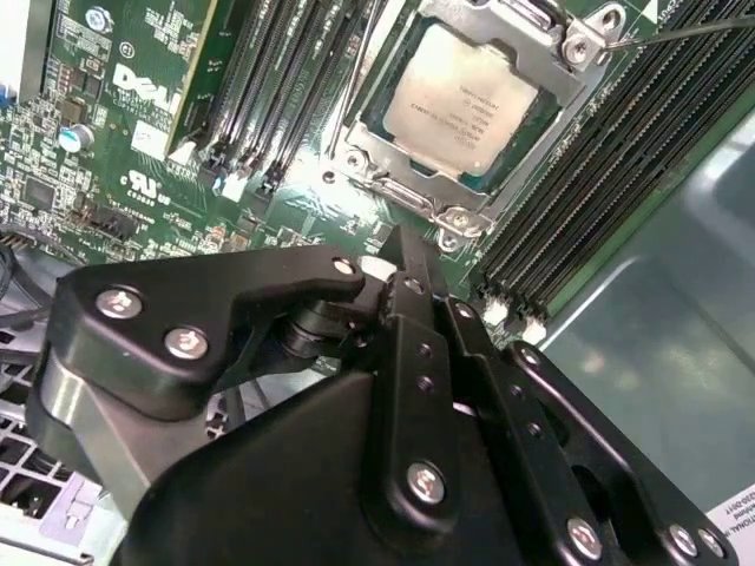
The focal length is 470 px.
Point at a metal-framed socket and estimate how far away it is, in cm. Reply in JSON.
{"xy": [566, 53], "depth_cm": 15.4}
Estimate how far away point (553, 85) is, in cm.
15.9
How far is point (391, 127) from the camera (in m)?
0.167
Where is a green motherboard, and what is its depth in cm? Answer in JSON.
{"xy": [143, 153], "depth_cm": 18.3}
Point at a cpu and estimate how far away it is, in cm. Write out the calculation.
Position in the image: (467, 100)
Edge pixels: (426, 162), (490, 47)
Size in the image = sqrt((490 - 426)**2 + (162 - 47)**2) = 132 px
Real size ~ 4.3 cm
Depth = focal length * real size / size in the image = 470 * 4.3 / 132 = 15.3 cm
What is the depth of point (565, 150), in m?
0.175
